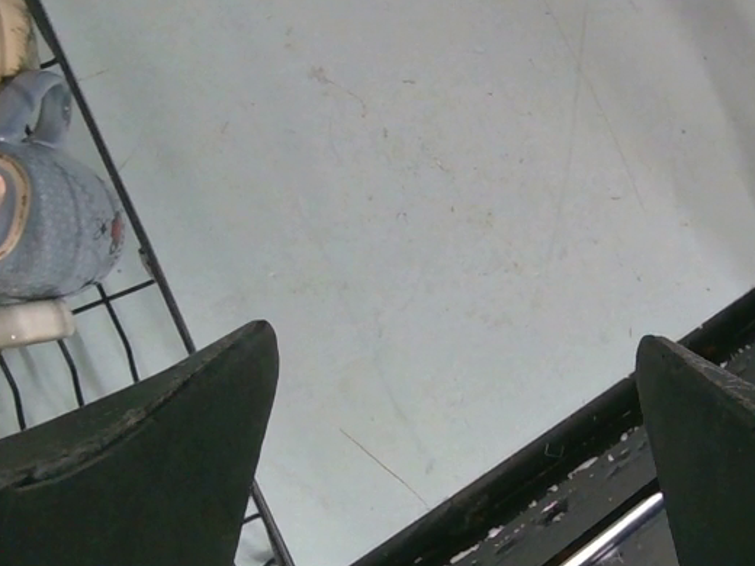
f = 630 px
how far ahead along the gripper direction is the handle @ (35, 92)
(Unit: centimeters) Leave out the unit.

13.5

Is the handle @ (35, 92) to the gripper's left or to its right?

left

